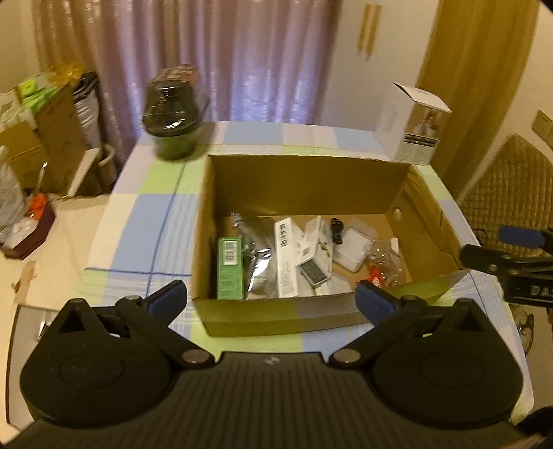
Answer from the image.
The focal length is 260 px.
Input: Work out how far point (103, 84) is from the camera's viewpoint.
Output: Close to 46.3 inches.
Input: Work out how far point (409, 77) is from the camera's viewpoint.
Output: Close to 26.3 inches.
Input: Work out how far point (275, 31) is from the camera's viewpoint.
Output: Close to 46.0 inches.
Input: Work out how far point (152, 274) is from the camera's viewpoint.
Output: Close to 15.1 inches.
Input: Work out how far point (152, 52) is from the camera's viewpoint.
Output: Close to 42.5 inches.
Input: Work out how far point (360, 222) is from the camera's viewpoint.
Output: Close to 19.1 inches.
